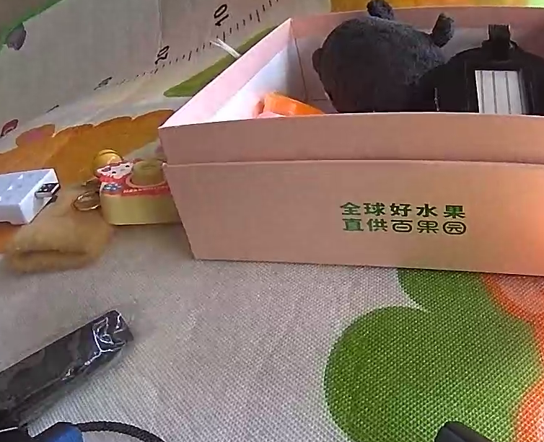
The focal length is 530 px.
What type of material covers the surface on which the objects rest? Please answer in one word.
Fabric

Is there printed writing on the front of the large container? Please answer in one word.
Yes

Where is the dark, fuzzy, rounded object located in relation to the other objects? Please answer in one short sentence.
The dark, fuzzy object is inside the pink box.

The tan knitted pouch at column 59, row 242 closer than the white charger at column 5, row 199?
yes

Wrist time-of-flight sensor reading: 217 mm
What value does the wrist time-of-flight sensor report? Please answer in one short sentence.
The wrist time-of-flight sensor reports 217 mm.

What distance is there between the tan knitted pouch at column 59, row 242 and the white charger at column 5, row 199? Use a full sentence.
Going straight from the tan knitted pouch at column 59, row 242 to the white charger at column 5, row 199 covers 10.1 centimeters.

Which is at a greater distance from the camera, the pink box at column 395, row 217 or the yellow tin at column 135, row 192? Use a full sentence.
Given the pink box at column 395, row 217 and the yellow tin at column 135, row 192, the farther one from the lens is the yellow tin.

